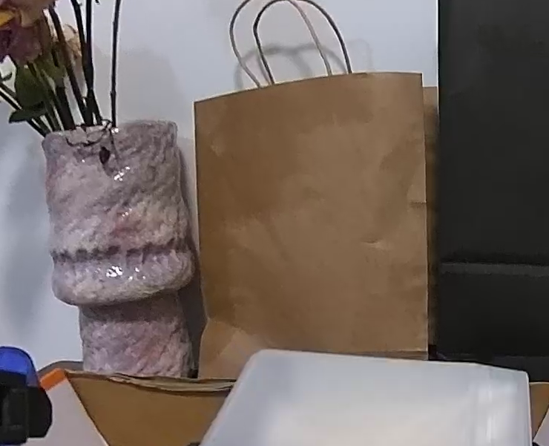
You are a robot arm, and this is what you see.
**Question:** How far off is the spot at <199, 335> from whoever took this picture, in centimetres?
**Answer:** 52.9cm

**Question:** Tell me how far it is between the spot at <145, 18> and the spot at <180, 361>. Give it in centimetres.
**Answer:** 34.3cm

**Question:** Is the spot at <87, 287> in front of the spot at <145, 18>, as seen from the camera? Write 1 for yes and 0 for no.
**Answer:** 1

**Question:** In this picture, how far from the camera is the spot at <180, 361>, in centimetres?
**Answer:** 48.6cm

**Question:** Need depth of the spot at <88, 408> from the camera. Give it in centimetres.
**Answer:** 35.2cm

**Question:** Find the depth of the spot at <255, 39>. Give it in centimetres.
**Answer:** 49.8cm

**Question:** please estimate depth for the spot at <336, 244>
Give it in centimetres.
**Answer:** 41.8cm

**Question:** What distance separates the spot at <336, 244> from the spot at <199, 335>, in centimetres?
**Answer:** 18.7cm

